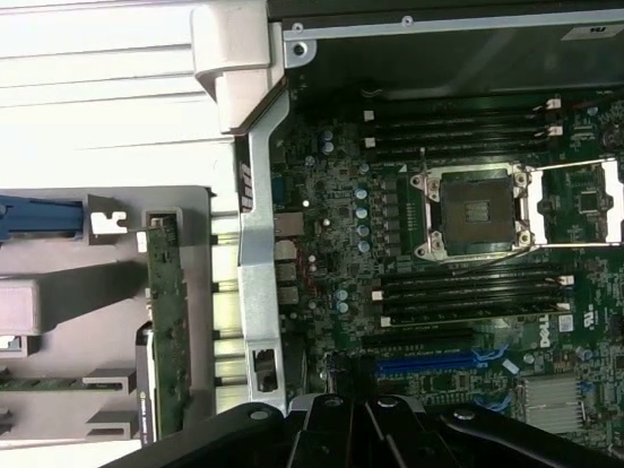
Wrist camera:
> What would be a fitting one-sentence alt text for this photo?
A robot gripper reaches over an open computer case with its green motherboard exposed, beside a grey tray holding parts.
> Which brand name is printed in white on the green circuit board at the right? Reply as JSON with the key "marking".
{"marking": "DELL"}
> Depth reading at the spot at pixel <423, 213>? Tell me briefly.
Somewhere near 35 cm.
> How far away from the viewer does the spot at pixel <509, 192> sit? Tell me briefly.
Maybe 34 cm.
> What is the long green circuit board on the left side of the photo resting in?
A grey tray or holder
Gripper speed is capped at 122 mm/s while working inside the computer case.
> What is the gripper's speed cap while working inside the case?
122 mm/s
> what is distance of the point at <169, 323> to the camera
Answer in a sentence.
It's roughly 31 cm from the lens.
